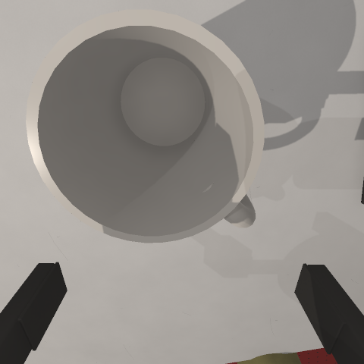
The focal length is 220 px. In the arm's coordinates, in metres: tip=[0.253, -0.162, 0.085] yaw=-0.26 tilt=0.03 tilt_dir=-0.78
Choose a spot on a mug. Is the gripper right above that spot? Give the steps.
Mug: at (146, 126)
Going straight down, the gripper lands at: (176, 172)
Error right in the image ≈ -0.023 m
Error up in the image ≈ 0.038 m
Image right, in the arm's axes = (cos(yaw), sin(yaw)) = (cos(-0.26), sin(-0.26)) = (0.966, -0.257)
Image up, in the arm's axes = (-sin(yaw), cos(yaw)) = (0.257, 0.966)
Move = error right × image right + error up × image up = -0.023 × (0.966, -0.257) + 0.038 × (0.257, 0.966) = (-0.012, 0.043) m
New position = tip + move = (0.253, -0.162) + (-0.012, 0.043) = (0.241, -0.119) m
Distance to move = √((-0.012)² + 0.043²) = 0.045 m
Lined up (within 0.02 m)? 0.045 ≥ 0.02, so no
